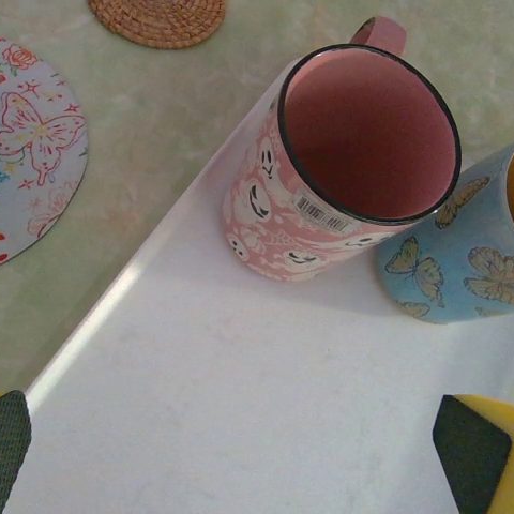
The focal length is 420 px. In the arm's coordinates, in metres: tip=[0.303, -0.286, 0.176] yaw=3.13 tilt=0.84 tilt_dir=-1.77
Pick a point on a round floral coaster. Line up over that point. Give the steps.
Round floral coaster: at (40, 129)
Spot straight below the gripper: (174, 388)
Offset right in the image ≈ -0.096 m
Offset up in the image ≈ 0.158 m
Image right, in the arm's axes = (cos(yaw), sin(yaw)) = (cos(3.13), sin(3.13)) = (-1.000, 0.012)
Image up, in the arm's axes = (-sin(yaw), cos(yaw)) = (-0.012, -1.000)
Move = offset right × image right + offset up × image up = -0.096 × (-1.000, 0.012) + 0.158 × (-0.012, -1.000) = (0.094, -0.159) m
Goal = tip + move = (0.303, -0.286) + (0.094, -0.159) = (0.397, -0.445) m
Distance to move = √(0.094² + (-0.159)²) = 0.185 m
Lined up before moving (within 0.02 m)? 0.185 ≥ 0.02, so no
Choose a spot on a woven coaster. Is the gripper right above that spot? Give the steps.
Woven coaster: at (156, 24)
Spot straight below the gripper: (174, 388)
Offset right in the image ≈ -0.028 m
Offset up in the image ≈ 0.256 m
Image right, in the arm's axes = (cos(yaw), sin(yaw)) = (cos(3.13), sin(3.13)) = (-1.000, 0.012)
Image up, in the arm's axes = (-sin(yaw), cos(yaw)) = (-0.012, -1.000)
Move = offset right × image right + offset up × image up = -0.028 × (-1.000, 0.012) + 0.256 × (-0.012, -1.000) = (0.025, -0.256) m
Goal = tip + move = (0.303, -0.286) + (0.025, -0.256) = (0.328, -0.542) m
Distance to move = √(0.025² + (-0.256)²) = 0.257 m
Lined up (within 0.02 m)? 0.257 ≥ 0.02, so no
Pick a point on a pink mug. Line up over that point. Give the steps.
Pink mug: at (351, 160)
Spot straight below the gripper: (174, 388)
Offset right in the image ≈ 0.094 m
Offset up in the image ≈ 0.131 m
Image right, in the arm's axes = (cos(yaw), sin(yaw)) = (cos(3.13), sin(3.13)) = (-1.000, 0.012)
Image up, in the arm's axes = (-sin(yaw), cos(yaw)) = (-0.012, -1.000)
Move = offset right × image right + offset up × image up = 0.094 × (-1.000, 0.012) + 0.131 × (-0.012, -1.000) = (-0.096, -0.130) m
Goal = tip + move = (0.303, -0.286) + (-0.096, -0.130) = (0.207, -0.416) m
Distance to move = √((-0.096)² + (-0.130)²) = 0.162 m
Lined up before moving (within 0.02 m)? 0.162 ≥ 0.02, so no
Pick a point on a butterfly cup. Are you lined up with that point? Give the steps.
Butterfly cup: at (487, 256)
Spot straight below the gripper: (174, 388)
Offset right in the image ≈ 0.146 m
Offset up in the image ≈ 0.065 m
Image right, in the arm's axes = (cos(yaw), sin(yaw)) = (cos(3.13), sin(3.13)) = (-1.000, 0.012)
Image up, in the arm's axes = (-sin(yaw), cos(yaw)) = (-0.012, -1.000)
Move = offset right × image right + offset up × image up = 0.146 × (-1.000, 0.012) + 0.065 × (-0.012, -1.000) = (-0.147, -0.063) m
Goal = tip + move = (0.303, -0.286) + (-0.147, -0.063) = (0.156, -0.349) m
Distance to move = √((-0.147)² + (-0.063)²) = 0.160 m
Lined up (within 0.02 m)? 0.160 ≥ 0.02, so no
